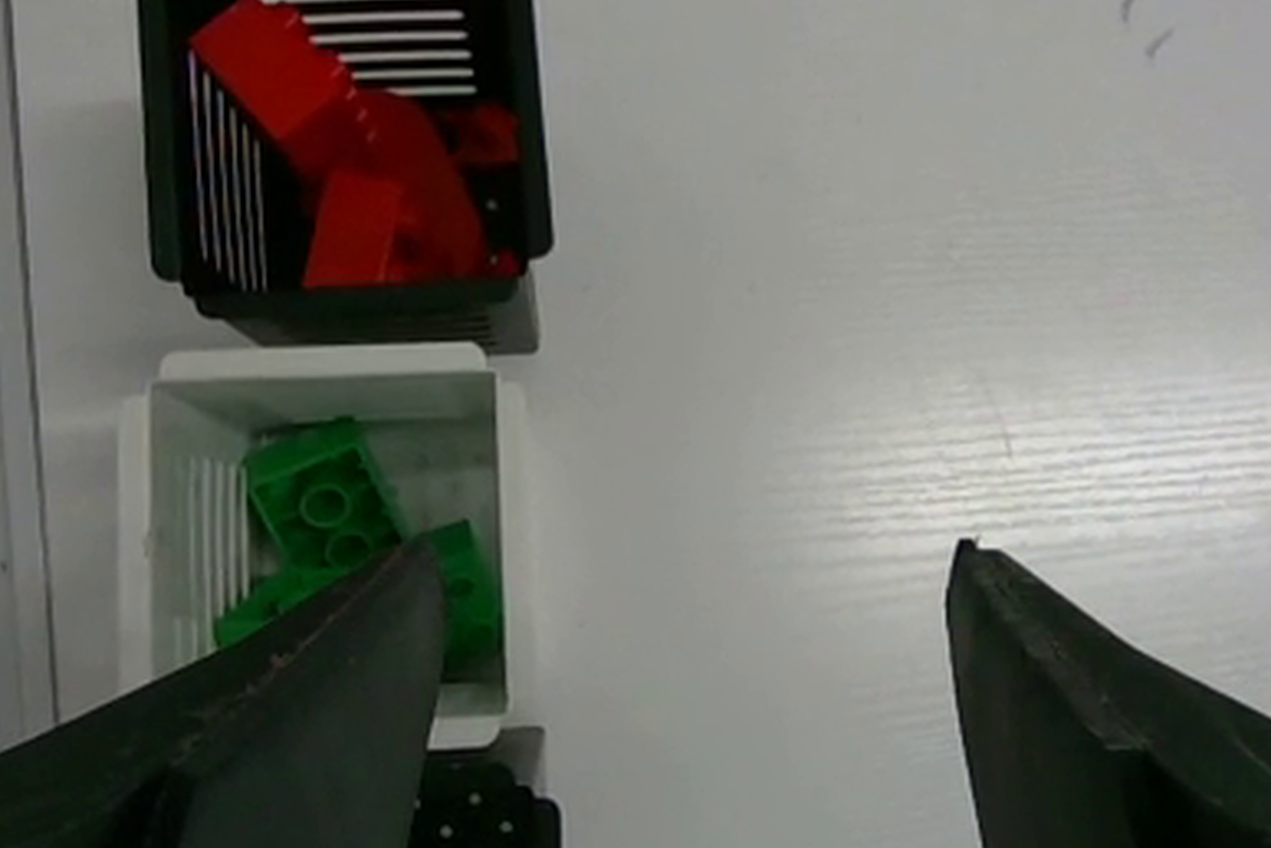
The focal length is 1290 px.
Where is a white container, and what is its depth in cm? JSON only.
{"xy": [192, 468], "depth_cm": 29.9}
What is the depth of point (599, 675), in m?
0.378
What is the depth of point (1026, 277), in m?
0.409
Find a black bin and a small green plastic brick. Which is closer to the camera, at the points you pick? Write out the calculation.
Black bin: at (425, 14), depth: about 31.2 cm
Small green plastic brick: at (323, 501), depth: about 35.0 cm
Comparison: 31.2 < 35.0
Answer: black bin
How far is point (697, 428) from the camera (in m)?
0.390
